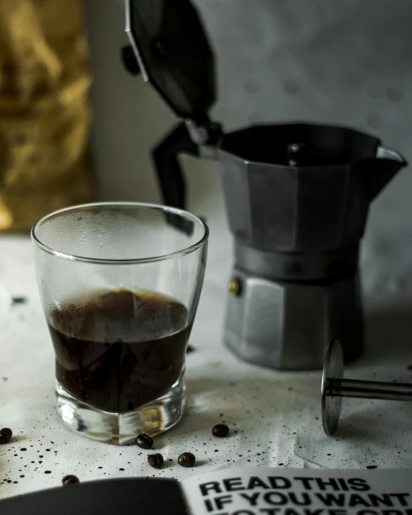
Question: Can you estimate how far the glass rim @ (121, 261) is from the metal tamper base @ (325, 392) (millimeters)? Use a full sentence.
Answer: A straight line from the metal tamper base @ (325, 392) to the glass rim @ (121, 261) would be 116 millimeters long.

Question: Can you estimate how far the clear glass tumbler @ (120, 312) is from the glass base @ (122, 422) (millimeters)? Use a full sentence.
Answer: A straight line from the glass base @ (122, 422) to the clear glass tumbler @ (120, 312) would be 56 millimeters long.

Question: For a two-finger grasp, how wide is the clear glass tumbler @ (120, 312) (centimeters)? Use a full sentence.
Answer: The real-world width of the clear glass tumbler @ (120, 312) is close to 7.1 centimeters.

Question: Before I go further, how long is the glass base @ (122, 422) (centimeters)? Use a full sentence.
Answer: From one end to the other, the glass base @ (122, 422) is roughly 5.9 centimeters.

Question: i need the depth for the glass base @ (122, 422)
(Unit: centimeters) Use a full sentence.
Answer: The camera is separated from the glass base @ (122, 422) by 51.5 centimeters.

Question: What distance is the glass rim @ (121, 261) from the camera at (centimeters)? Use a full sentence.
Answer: The glass rim @ (121, 261) lies at roughly 47.7 centimeters from the camera.

